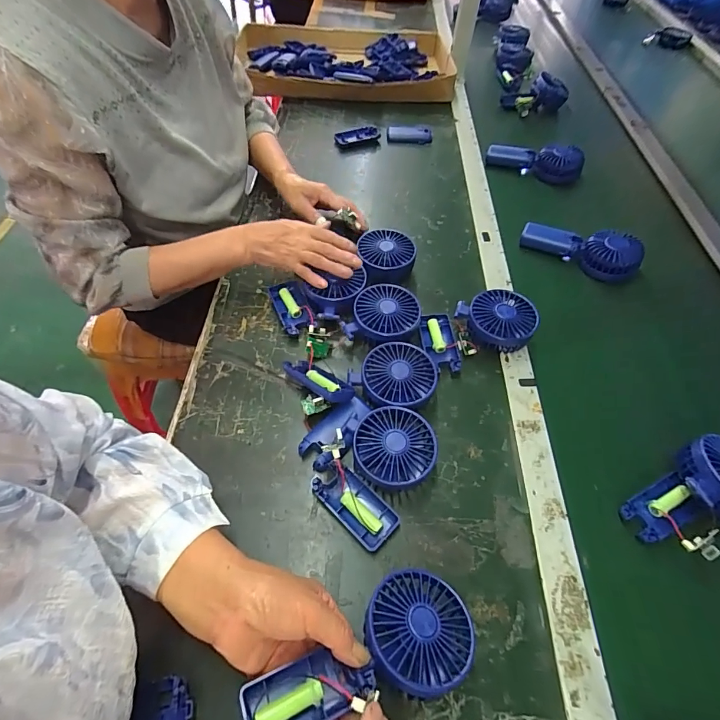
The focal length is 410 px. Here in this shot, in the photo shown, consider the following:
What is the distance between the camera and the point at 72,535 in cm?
25.3

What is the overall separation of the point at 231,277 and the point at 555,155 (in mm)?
645

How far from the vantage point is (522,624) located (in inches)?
14.72

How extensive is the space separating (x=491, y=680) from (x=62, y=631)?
0.327 m

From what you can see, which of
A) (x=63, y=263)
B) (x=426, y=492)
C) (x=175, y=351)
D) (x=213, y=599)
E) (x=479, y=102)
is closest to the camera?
(x=213, y=599)

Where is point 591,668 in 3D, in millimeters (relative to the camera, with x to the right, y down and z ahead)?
(198, 264, 352)

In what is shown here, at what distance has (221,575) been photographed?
12.06 inches

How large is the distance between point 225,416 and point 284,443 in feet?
0.262

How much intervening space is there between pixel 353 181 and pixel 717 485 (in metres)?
0.682

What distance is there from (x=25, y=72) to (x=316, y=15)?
3.952ft

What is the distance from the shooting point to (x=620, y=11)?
4.792 ft

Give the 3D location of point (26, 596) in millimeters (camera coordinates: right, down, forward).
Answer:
(-184, 131, 228)

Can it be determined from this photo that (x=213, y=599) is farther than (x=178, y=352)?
No

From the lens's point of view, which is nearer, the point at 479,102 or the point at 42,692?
the point at 42,692

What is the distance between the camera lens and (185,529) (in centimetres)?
33.0

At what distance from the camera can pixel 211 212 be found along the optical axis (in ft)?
2.014

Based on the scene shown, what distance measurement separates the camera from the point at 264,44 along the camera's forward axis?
1.013 metres

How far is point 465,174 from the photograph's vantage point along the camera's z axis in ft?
2.526

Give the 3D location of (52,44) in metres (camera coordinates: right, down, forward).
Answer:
(-0.298, -0.306, 0.400)

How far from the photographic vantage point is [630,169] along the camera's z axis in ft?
2.845

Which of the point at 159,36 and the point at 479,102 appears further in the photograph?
the point at 479,102

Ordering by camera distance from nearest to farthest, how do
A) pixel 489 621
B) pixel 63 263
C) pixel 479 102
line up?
1. pixel 489 621
2. pixel 63 263
3. pixel 479 102

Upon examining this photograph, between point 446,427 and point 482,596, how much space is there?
6.88 inches
